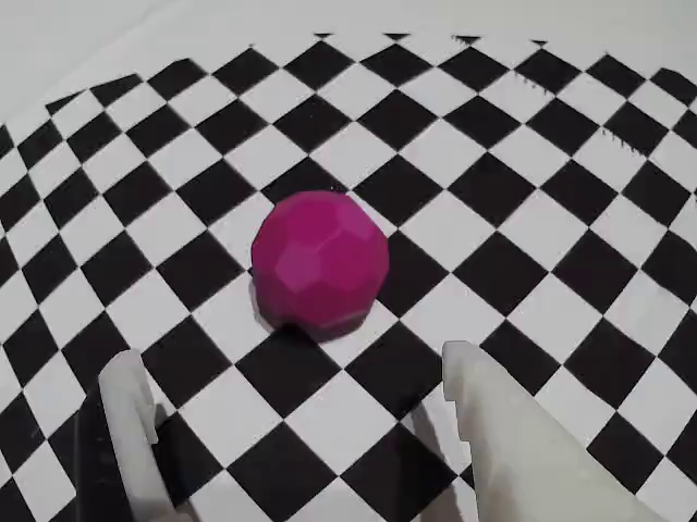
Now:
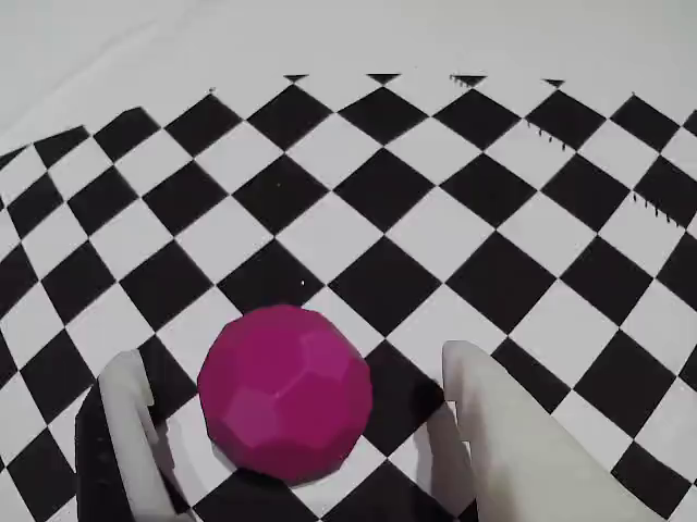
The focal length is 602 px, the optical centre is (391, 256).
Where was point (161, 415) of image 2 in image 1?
[211, 293]
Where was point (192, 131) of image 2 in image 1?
[236, 76]
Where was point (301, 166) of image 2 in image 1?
[329, 103]
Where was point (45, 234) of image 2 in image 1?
[105, 158]
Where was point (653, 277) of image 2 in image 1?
[618, 192]
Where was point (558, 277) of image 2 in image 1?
[538, 187]
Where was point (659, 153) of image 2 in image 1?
[626, 100]
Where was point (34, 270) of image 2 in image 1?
[94, 186]
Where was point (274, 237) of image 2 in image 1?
[308, 155]
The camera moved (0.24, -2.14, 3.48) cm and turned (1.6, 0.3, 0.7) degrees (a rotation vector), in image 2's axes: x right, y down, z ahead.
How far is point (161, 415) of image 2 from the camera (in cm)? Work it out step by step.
Match in image 1: (211, 293)
Lens distortion: too large to triangulate
Depth ≈ 12.4 cm
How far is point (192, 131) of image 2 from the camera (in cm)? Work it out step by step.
Match in image 1: (236, 76)
Lens distortion: too large to triangulate
Depth ≈ 17.2 cm
